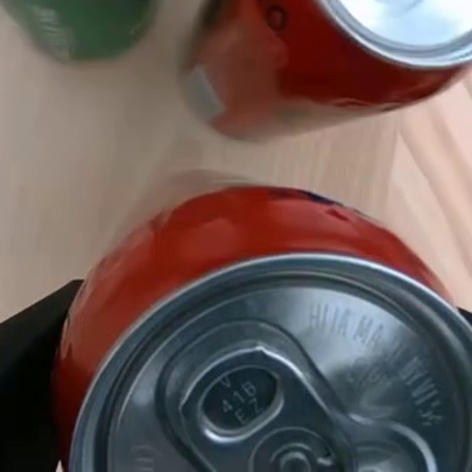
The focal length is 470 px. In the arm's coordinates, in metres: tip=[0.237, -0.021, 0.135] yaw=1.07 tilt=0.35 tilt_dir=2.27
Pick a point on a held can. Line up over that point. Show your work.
Held can: pixel (298, 372)
Where the gripper would land: (240, 297)
Gap right in the picture ≈ -0.003 m
Gap up in the picture ≈ -0.001 m
Picture right, in the arm's axes = (cos(yaw), sin(yaw)) = (cos(1.07), sin(1.07)) = (0.480, 0.877)
Picture up, in the arm's axes = (-sin(yaw), cos(yaw)) = (-0.877, 0.480)
Move = gap right × picture right + gap up × picture up = -0.003 × (0.480, 0.877) + (-0.001) × (-0.877, 0.480) = (-0.001, -0.003) m
New position = tip + move = (0.237, -0.021) + (-0.001, -0.003) = (0.236, -0.024) m
Distance to move = √((-0.001)² + (-0.003)²) = 0.003 m
Lined up before moving (within 0.02 m)? 0.003 < 0.02, so yes
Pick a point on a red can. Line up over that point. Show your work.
Red can: pixel (356, 29)
Where the gripper would land: (240, 297)
Gap right in the picture ≈ 0.017 m
Gap up in the picture ≈ 0.055 m
Picture right, in the arm's axes = (cos(yaw), sin(yaw)) = (cos(1.07), sin(1.07)) = (0.480, 0.877)
Picture up, in the arm's axes = (-sin(yaw), cos(yaw)) = (-0.877, 0.480)
Move = gap right × picture right + gap up × picture up = 0.017 × (0.480, 0.877) + 0.055 × (-0.877, 0.480) = (-0.040, 0.041) m
New position = tip + move = (0.237, -0.021) + (-0.040, 0.041) = (0.197, 0.020) m
Distance to move = √((-0.040)² + 0.041²) = 0.057 m
Lined up before moving (within 0.02 m)? 0.057 ≥ 0.02, so no
